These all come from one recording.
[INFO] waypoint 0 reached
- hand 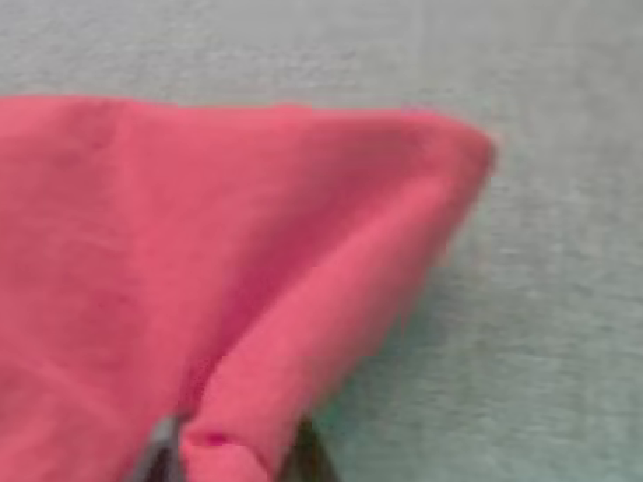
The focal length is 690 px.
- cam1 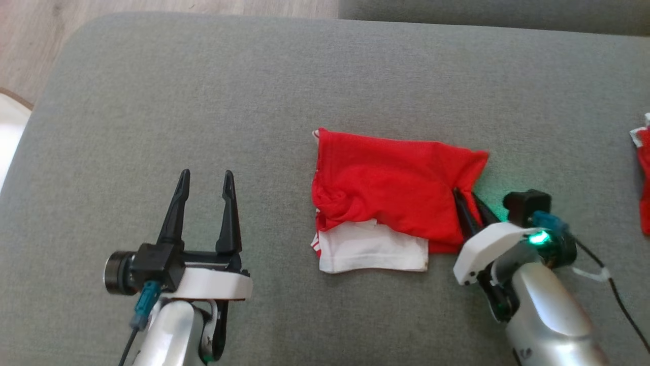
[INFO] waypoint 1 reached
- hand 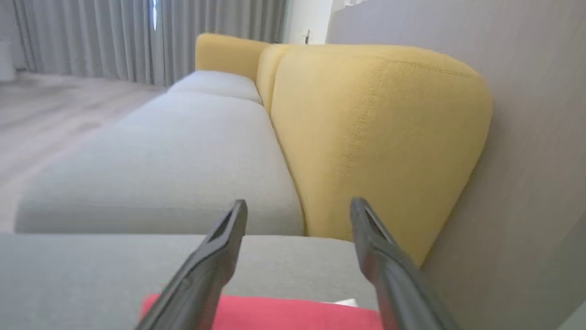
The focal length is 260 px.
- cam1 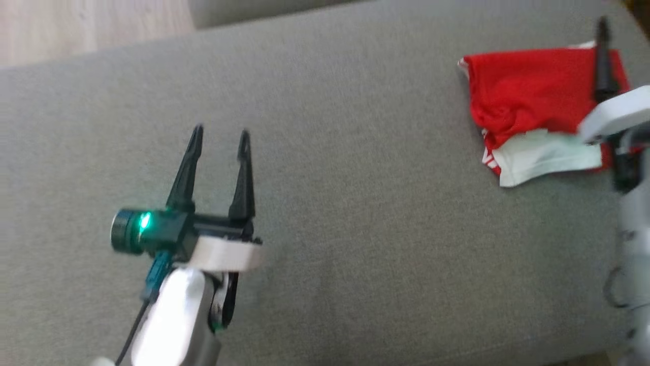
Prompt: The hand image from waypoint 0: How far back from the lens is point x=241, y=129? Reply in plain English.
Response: Depth: 4.6 inches.

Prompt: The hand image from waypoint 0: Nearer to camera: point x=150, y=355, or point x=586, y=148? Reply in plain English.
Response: That would be point x=150, y=355.

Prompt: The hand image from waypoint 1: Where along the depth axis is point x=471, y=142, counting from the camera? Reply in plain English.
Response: I'd say 18.7 inches.

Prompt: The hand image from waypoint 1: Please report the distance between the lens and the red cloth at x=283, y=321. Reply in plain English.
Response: That's 7.7 inches.

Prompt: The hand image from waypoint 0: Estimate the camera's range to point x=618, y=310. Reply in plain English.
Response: Point x=618, y=310 sits about 4.2 inches away.

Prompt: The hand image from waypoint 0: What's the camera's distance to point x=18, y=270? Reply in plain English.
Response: It's roughly 4.3 inches from the lens.

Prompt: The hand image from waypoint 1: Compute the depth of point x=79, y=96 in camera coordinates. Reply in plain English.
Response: Its depth is about 89.8 inches.

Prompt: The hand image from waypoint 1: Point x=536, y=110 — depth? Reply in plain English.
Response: I'd estimate 17.3 inches.

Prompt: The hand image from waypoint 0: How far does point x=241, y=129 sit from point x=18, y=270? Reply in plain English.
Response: Approximately 1.7 inches.

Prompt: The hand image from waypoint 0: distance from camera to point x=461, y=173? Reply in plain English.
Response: Roughly 4.4 inches from the viewpoint.

